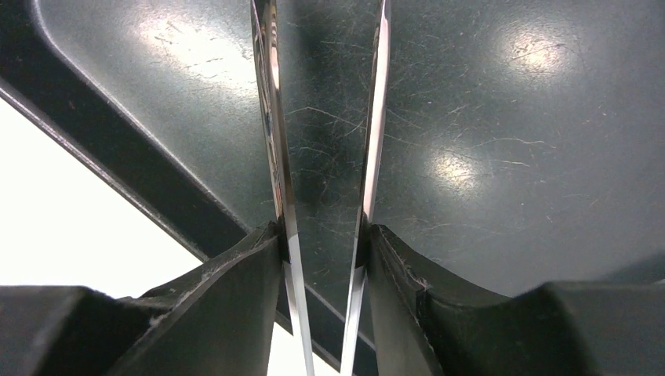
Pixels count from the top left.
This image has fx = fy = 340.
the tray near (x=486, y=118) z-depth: 15 cm
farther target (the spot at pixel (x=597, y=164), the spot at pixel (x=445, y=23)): the spot at pixel (x=597, y=164)
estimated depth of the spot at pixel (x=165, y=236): 19 cm
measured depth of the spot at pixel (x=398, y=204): 18 cm
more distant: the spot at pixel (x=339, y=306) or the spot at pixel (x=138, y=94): the spot at pixel (x=339, y=306)
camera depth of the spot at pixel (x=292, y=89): 15 cm
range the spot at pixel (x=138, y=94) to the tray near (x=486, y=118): 16 cm
